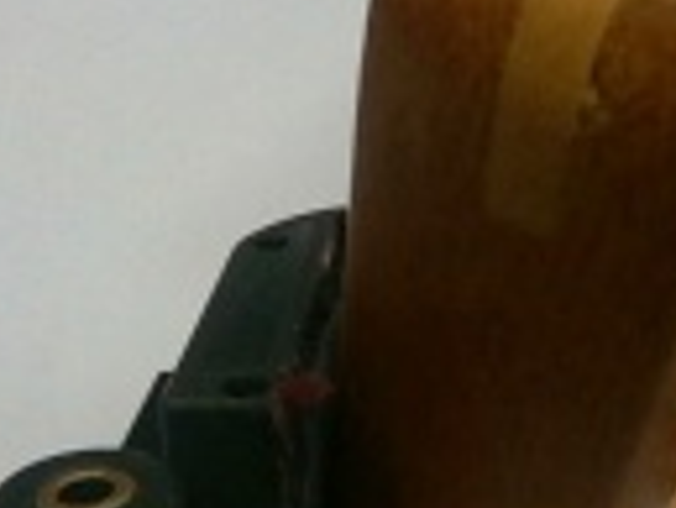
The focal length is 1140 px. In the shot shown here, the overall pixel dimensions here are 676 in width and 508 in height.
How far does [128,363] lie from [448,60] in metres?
0.15

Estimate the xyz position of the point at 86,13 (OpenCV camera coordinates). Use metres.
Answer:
(-0.057, -0.055, 0.267)

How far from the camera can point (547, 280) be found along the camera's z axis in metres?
0.07

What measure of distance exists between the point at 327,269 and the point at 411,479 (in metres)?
0.02

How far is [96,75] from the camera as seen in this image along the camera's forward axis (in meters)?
0.25

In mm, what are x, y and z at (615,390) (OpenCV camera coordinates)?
(17, 8, 68)

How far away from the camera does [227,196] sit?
0.23 m

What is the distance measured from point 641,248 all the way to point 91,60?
0.21 meters

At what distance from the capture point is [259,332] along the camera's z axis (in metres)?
0.08

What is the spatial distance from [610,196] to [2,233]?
175 mm

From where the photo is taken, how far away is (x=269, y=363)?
0.261 feet

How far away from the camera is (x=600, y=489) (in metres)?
0.07

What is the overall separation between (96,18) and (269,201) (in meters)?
0.07

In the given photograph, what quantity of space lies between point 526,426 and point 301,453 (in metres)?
0.01

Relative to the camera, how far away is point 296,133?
24.6 centimetres

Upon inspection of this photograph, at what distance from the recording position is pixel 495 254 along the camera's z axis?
0.07 metres

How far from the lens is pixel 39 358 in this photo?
199 millimetres

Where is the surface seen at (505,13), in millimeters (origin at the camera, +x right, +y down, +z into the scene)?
(9, -13, 60)
